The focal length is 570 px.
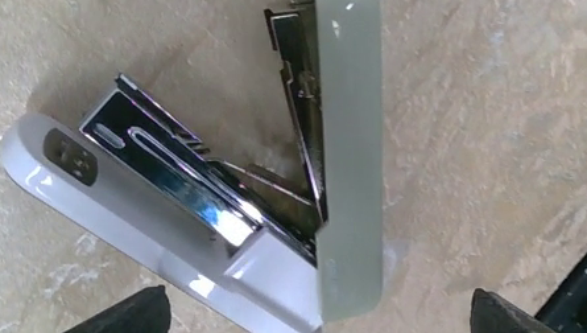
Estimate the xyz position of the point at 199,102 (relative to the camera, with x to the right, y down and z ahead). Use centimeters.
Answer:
(-2.6, -1.8, 16.4)

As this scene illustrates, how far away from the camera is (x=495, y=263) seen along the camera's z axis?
0.691 feet

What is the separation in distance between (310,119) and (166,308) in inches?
2.41

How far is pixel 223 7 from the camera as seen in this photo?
0.155 metres

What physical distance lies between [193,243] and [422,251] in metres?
0.087

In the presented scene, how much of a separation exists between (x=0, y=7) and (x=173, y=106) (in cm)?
4.6

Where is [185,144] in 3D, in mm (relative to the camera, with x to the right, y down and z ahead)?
(-28, -5, 151)

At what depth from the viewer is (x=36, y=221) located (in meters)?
0.169

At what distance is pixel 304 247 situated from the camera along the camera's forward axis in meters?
0.164

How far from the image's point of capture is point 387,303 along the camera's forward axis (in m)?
0.208

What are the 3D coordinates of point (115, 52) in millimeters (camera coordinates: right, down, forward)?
(-46, -29, 155)

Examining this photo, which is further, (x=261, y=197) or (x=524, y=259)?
(x=524, y=259)

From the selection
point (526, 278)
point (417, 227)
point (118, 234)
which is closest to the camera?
point (118, 234)

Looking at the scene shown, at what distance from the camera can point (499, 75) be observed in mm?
179

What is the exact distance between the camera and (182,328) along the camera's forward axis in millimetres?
194

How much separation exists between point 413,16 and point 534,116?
5.8cm

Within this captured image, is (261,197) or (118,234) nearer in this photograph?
(118,234)

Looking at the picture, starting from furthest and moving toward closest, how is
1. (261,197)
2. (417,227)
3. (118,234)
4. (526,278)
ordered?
(526,278)
(417,227)
(261,197)
(118,234)

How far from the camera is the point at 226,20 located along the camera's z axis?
15.7 cm

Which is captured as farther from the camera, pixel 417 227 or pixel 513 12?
pixel 417 227

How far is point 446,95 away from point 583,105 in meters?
0.053

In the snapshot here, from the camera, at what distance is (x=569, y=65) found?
18.2 cm

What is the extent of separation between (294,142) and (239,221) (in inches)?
1.24
